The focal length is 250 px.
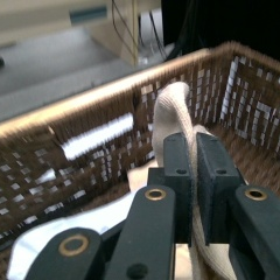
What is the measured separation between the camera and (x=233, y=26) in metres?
1.320

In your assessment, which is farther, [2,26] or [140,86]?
[2,26]

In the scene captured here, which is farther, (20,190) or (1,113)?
(1,113)

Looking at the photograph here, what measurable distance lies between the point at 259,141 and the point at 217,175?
0.272 meters

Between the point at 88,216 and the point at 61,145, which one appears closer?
the point at 61,145

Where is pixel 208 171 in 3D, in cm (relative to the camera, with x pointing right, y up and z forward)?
(2.2, -1.0, 8.0)

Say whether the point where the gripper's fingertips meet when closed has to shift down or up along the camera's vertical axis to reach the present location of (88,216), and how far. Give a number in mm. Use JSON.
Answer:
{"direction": "down", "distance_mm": 67}

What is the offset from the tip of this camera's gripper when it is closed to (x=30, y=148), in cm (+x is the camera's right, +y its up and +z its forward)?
(-10.7, 0.0, 9.9)

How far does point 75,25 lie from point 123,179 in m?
1.292

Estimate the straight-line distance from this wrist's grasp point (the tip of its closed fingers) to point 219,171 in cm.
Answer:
3.4

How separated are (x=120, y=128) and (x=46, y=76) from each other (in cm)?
153.5

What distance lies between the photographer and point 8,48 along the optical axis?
190.3 cm

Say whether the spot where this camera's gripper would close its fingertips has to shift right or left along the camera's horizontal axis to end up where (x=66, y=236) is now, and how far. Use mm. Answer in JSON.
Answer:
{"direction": "left", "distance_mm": 37}

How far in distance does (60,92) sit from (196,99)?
52.32 inches

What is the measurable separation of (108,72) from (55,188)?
1.500 m

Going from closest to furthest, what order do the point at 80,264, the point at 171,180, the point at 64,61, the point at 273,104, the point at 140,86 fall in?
the point at 80,264 → the point at 171,180 → the point at 140,86 → the point at 273,104 → the point at 64,61

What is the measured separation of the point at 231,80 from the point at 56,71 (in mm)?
1548

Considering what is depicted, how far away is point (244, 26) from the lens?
1267 millimetres

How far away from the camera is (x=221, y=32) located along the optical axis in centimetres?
140.5

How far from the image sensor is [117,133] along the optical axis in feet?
0.853

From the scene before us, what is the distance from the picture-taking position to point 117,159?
274mm

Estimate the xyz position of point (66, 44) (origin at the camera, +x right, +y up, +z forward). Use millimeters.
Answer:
(-539, 710, 1943)

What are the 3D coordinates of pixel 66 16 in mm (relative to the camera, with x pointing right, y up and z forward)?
(-366, 624, 1317)

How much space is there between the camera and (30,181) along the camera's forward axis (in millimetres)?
227

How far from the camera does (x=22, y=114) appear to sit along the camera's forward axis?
1.338 meters

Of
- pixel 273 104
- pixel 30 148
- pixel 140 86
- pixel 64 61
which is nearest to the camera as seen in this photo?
pixel 30 148

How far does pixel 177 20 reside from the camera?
4.657 ft
